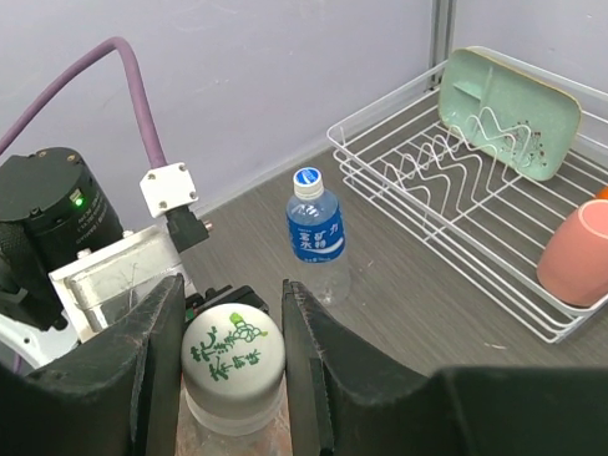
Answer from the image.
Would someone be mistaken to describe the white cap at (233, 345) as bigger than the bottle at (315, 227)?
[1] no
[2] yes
[2] yes

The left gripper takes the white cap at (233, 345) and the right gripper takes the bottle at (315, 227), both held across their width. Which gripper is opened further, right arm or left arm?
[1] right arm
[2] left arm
[1] right arm

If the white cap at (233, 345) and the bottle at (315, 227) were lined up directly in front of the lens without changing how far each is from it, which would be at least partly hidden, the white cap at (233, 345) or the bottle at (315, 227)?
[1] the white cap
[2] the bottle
[2] the bottle

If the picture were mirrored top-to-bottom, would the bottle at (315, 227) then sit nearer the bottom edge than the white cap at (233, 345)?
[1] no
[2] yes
[2] yes

